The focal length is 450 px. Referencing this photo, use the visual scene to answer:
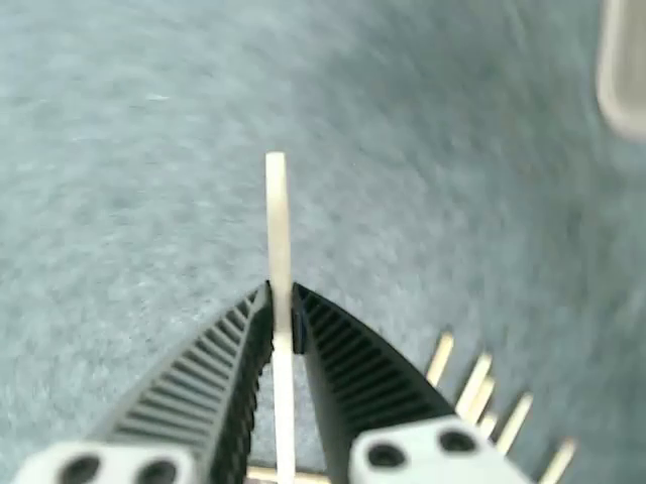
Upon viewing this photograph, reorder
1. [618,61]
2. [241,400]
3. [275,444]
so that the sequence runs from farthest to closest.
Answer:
1. [275,444]
2. [618,61]
3. [241,400]

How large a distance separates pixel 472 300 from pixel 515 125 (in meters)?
0.084

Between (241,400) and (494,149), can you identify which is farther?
(494,149)

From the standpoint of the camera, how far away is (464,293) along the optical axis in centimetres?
22.1

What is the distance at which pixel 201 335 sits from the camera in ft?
0.347

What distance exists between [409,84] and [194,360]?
0.168 metres

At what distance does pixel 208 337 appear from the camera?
10.6cm

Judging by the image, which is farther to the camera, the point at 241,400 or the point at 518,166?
the point at 518,166

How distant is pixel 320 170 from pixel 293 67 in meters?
0.052

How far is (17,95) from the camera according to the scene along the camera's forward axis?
261mm

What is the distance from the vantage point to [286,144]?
229 millimetres

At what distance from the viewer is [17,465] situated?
29.1cm

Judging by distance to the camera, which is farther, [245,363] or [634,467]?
[634,467]

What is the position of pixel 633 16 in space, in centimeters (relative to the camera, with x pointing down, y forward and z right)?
(-9.4, 18.5, 12.8)

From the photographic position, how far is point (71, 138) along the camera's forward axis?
0.843ft

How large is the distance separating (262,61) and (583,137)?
15.3 centimetres

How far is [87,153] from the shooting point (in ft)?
0.840

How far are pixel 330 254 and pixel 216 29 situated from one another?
0.128 metres

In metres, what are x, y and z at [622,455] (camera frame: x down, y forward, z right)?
(0.100, 0.215, 0.142)

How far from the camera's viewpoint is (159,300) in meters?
0.257

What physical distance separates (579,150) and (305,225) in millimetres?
130

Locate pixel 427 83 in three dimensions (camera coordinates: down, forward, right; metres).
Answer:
(-0.075, 0.212, 0.049)

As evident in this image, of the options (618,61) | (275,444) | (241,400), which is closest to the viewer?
(241,400)
